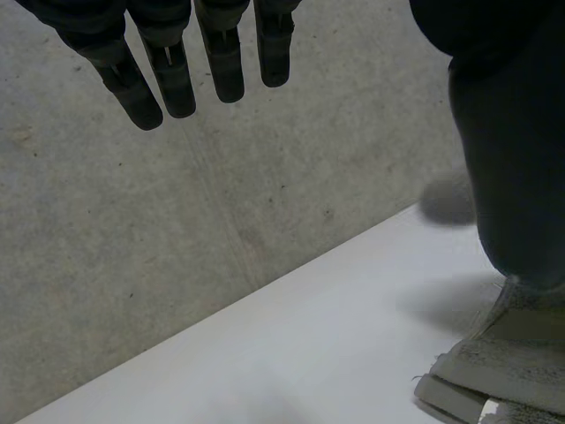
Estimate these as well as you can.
Question: Work out how far pixel x=197, y=184 is from the camera's viewpoint.
Answer: Approximately 65.2 cm.

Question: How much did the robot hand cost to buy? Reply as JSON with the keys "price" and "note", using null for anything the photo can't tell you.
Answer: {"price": null, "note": "The price can't be told from the photo."}

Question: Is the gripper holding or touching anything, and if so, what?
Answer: The dark digit on the right appears to be touching a grey, cloth-like folded item.

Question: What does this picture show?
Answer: It shows a black robot hand above a smooth white surface, with a speckled grey floor beyond it and a grey, cloth-like folded item in the lower right corner.

Question: How far are the point near x=132, y=247 and pixel x=166, y=173 from each other?
Answer: Roughly 14.4 cm.

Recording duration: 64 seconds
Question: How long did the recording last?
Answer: The recording lasted 64 seconds.

Question: What's the depth to pixel x=166, y=173?
Answer: Maybe 63.0 cm.

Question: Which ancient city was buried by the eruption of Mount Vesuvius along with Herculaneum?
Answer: Pompeii

Question: Pixel x=426, y=155 vs pixel x=145, y=202, which is nearer the lens?
Answer: Pixel x=145, y=202.

